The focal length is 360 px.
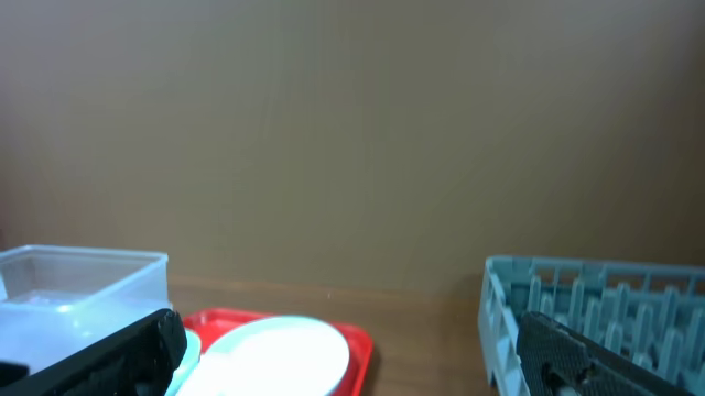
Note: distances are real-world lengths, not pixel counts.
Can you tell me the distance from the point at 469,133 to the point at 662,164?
27.9 centimetres

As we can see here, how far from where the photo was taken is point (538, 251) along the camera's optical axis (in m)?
0.59

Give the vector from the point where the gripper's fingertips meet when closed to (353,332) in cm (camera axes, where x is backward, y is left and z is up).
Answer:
(-41.2, -0.6, -15.8)

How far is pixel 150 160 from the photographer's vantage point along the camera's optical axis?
0.71 meters

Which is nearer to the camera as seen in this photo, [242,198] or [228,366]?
[228,366]

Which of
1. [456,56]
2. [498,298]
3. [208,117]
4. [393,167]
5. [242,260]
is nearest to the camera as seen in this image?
[498,298]

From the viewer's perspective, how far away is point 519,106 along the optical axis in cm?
54.5

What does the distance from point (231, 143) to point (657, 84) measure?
67.5cm

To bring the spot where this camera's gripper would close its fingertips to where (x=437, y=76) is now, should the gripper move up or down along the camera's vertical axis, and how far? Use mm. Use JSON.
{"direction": "up", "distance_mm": 225}

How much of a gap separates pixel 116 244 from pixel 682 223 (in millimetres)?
1046

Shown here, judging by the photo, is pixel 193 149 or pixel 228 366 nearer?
pixel 228 366

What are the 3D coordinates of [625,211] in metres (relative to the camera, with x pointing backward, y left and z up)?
(-0.547, -0.426, -0.023)

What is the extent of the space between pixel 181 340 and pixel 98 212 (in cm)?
84.1

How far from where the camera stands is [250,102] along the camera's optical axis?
0.64 m

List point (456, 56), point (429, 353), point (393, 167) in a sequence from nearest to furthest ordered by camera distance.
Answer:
point (429, 353)
point (456, 56)
point (393, 167)

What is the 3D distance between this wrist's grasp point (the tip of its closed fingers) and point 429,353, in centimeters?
44.3

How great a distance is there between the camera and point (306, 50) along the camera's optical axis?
593 mm

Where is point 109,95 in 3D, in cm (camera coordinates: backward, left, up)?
(-69.5, 47.0, 20.0)

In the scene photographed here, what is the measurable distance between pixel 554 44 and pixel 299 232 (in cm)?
51.5

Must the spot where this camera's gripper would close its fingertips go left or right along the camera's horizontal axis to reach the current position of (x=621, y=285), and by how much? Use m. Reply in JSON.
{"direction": "right", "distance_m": 0.357}

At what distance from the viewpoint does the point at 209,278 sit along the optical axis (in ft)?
2.42

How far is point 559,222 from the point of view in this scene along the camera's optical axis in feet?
1.88

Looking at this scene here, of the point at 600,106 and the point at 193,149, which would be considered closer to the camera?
the point at 600,106

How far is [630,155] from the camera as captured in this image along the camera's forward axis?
0.53m

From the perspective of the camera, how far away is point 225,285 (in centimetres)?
70.7

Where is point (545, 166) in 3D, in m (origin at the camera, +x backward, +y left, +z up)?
(-0.558, -0.309, 0.048)

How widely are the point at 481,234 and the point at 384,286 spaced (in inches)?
7.78
